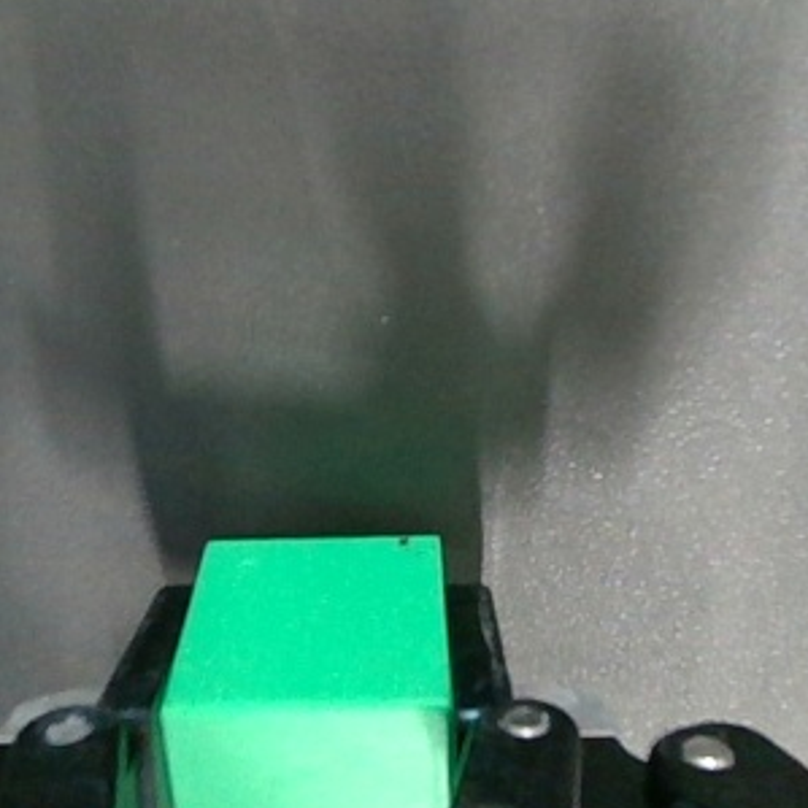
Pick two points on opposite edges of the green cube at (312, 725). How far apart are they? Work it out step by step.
True size: about 3.3 cm
Edges: (157, 728), (452, 723)
Apparent size = sqrt((452 - 157)^2 + (728 - 723)^2) = 295 px
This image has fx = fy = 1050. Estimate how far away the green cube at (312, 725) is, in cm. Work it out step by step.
Depth = focal length * true size / apparent size = 1050 * 3.3 / 295 = 11.7 cm
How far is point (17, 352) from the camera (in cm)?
15.3
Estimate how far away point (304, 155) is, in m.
0.137
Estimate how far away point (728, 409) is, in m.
0.145
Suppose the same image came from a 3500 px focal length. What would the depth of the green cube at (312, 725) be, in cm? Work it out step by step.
Depth = focal length * true size / apparent size = 3500 * 3.3 / 295 = 39.2 cm
